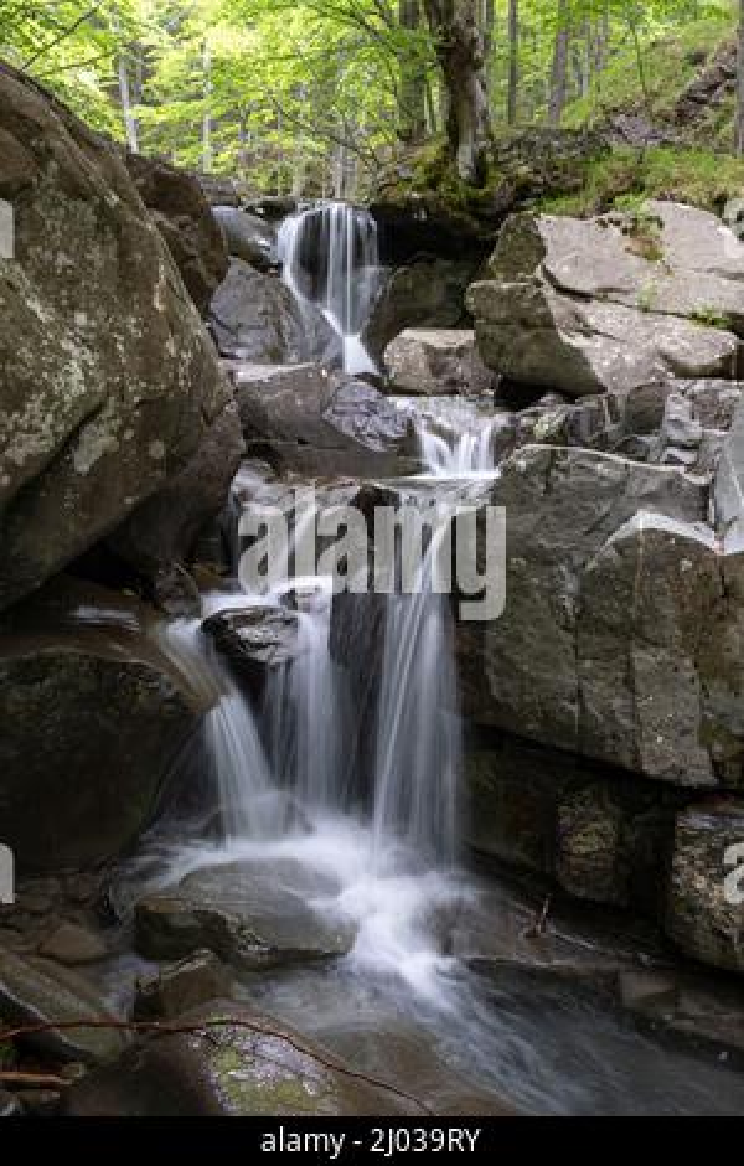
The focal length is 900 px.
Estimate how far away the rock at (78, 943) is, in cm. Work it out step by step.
Edge pixels: (46, 933), (105, 957)
Actual span ~ 31.4 cm
Apparent span = sqrt((105 - 46)**2 + (957 - 933)**2) = 64 px
Distance from the camera = focal length * actual span / apparent span = 900 * 31.4 / 64 = 441.6 cm
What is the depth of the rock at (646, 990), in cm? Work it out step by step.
Edge pixels: (617, 990), (676, 990)
Actual span ~ 28.4 cm
Apparent span = 676 - 617 = 59 px
Distance from the camera = focal length * actual span / apparent span = 900 * 28.4 / 59 = 433.2 cm
